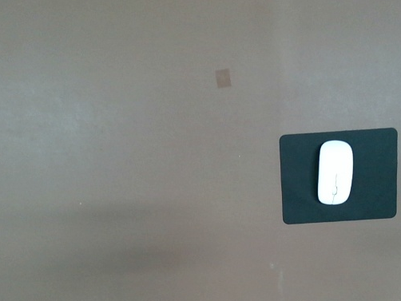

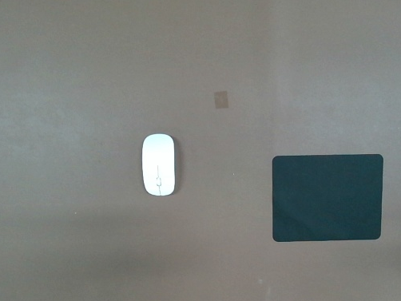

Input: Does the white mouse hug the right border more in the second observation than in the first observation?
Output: no
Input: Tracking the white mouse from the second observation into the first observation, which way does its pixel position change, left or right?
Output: right
